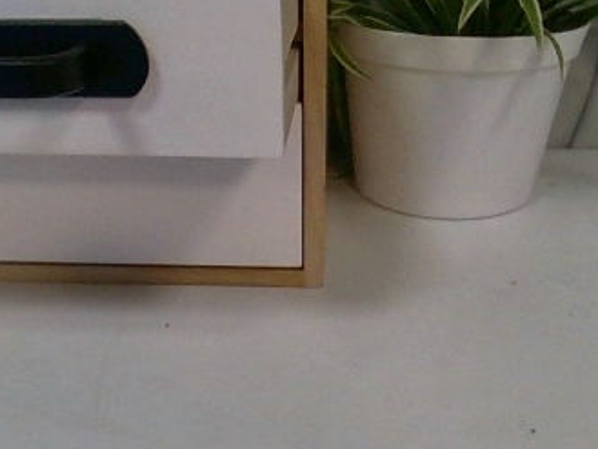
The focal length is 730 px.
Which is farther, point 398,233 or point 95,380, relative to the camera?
point 398,233

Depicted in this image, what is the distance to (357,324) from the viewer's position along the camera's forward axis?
40.7 cm

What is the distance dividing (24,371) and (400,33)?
0.987 feet

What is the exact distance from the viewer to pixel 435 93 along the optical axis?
48.1 centimetres

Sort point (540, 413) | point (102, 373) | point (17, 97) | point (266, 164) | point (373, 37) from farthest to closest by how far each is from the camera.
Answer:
1. point (373, 37)
2. point (266, 164)
3. point (102, 373)
4. point (540, 413)
5. point (17, 97)

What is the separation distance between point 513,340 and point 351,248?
139mm

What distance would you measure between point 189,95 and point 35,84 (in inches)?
2.33

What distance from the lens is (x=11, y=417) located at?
13.29 inches

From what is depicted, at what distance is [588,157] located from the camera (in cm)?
65.1

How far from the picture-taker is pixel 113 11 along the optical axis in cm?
28.9

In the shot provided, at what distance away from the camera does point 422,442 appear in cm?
31.7

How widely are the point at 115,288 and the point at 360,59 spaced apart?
219mm

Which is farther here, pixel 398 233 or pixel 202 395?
pixel 398 233

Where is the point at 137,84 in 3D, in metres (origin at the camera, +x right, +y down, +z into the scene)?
(-0.064, -0.055, 0.296)

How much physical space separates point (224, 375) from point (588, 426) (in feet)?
0.583

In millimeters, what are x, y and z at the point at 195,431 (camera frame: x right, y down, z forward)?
(-48, 96, 326)

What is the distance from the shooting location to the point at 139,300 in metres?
0.431

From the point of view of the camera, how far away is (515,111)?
49.3 cm

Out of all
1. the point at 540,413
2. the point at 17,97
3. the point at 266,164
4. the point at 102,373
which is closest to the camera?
the point at 17,97

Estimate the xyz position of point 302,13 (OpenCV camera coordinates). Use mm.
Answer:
(2, -103, 372)

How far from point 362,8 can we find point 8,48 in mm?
274

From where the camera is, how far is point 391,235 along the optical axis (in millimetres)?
512

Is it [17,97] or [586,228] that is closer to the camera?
[17,97]
